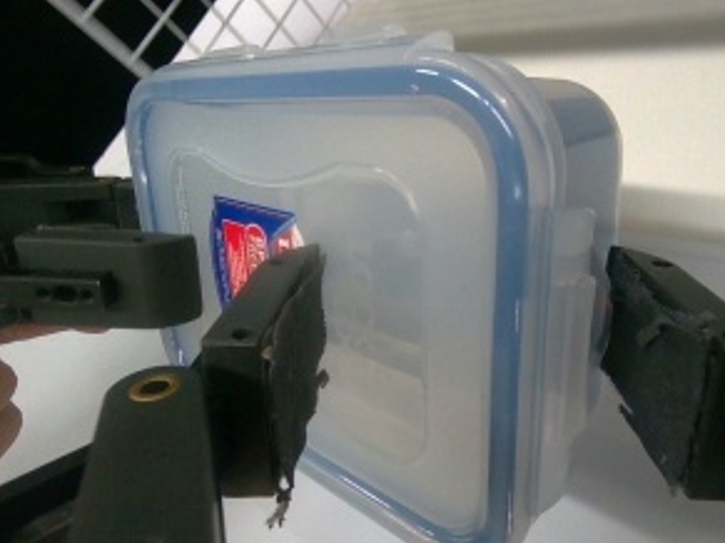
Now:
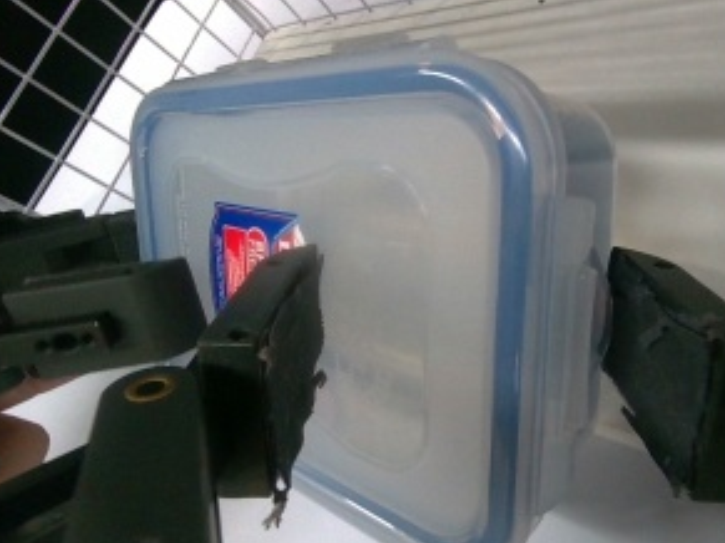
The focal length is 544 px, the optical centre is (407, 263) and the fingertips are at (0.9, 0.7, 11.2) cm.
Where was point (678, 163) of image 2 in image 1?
[706, 69]
